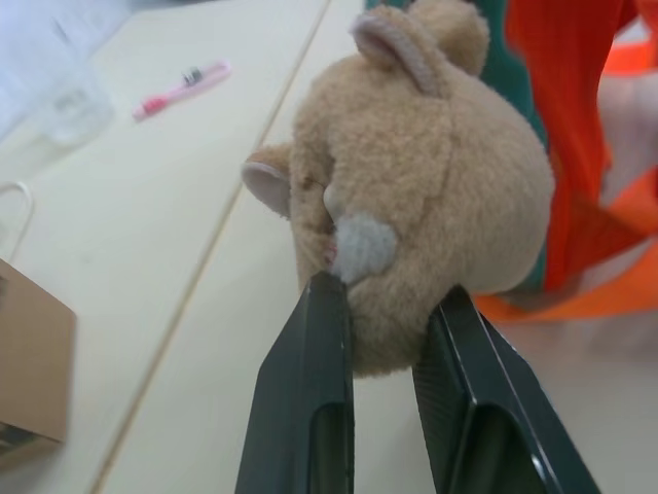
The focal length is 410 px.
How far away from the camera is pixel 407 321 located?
0.236 ft

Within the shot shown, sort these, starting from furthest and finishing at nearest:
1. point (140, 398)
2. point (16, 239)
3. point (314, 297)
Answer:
point (16, 239) → point (140, 398) → point (314, 297)

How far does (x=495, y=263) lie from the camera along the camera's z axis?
82mm

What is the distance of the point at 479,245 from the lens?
0.252ft

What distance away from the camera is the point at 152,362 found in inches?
10.25

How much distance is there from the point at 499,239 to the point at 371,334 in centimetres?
3.2

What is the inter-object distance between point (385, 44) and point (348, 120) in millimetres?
17

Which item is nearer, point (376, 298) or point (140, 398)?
point (376, 298)

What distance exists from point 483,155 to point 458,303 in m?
0.030

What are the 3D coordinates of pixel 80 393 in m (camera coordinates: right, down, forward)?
(-0.162, 0.095, 0.261)

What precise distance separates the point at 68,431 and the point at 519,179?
287mm

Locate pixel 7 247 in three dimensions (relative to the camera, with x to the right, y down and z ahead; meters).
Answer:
(-0.291, -0.001, 0.362)

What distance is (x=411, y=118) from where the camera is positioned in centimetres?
8.2

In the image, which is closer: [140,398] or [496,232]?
[496,232]

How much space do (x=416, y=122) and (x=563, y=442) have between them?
2.36 inches

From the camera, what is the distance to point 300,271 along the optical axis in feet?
0.310

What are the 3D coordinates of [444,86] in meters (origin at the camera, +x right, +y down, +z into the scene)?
(0.024, -0.033, 0.083)

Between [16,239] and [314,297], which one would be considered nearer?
[314,297]

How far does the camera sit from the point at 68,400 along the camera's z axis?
0.851 feet

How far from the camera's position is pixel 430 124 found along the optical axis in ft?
0.263

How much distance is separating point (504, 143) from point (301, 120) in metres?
0.045

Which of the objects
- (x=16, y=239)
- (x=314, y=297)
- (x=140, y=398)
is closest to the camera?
(x=314, y=297)

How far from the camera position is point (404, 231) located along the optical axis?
2.96 inches
